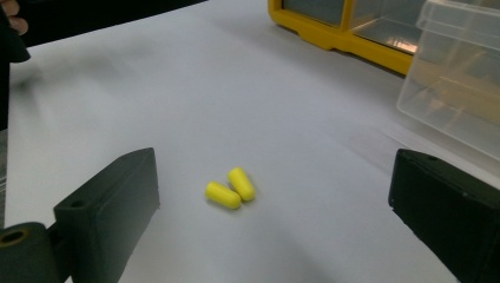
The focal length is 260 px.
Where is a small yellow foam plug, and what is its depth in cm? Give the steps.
Location: (236, 176)
Edges: (232, 169), (252, 198)
Span in the image = √((252 - 232)² + (198 - 169)²) = 35 px
Real span ≈ 2.5 cm
Distance = focal length · real span / span in the image = 260 · 2.5 / 35 = 18.6 cm
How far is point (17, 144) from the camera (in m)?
0.242
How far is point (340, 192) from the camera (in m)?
0.177
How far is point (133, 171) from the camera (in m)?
0.075
